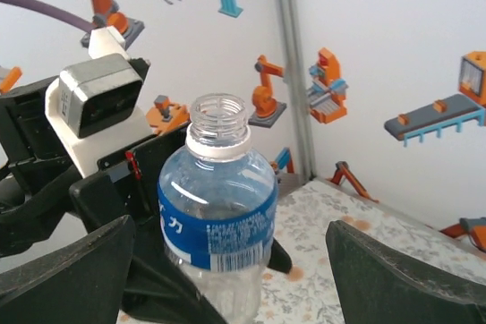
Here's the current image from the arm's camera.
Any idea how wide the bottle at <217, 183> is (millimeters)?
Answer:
around 60 mm
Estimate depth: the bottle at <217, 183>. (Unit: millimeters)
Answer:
around 169 mm
